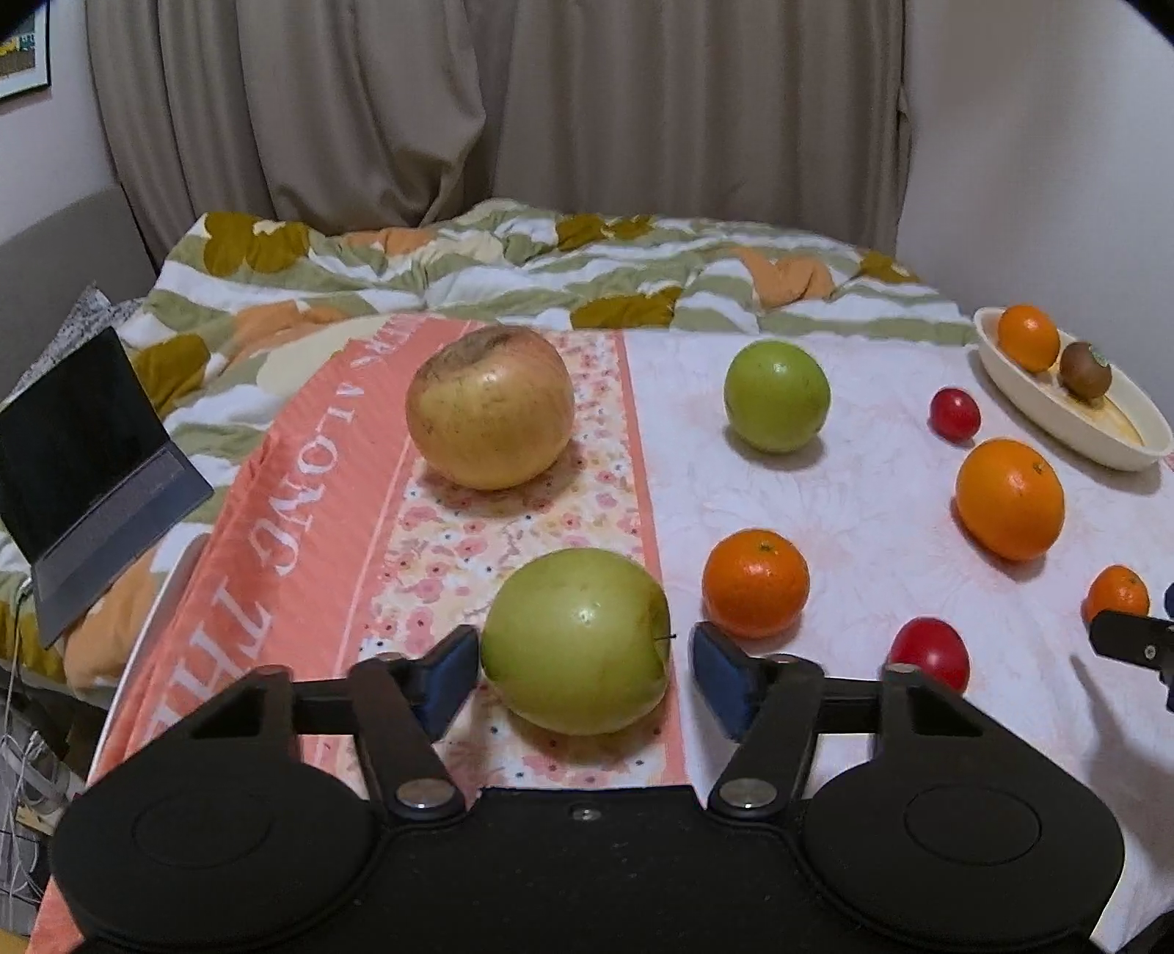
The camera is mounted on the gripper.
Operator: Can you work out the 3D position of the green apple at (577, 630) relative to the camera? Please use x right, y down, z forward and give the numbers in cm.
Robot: (-0.3, 2.8, 12.8)
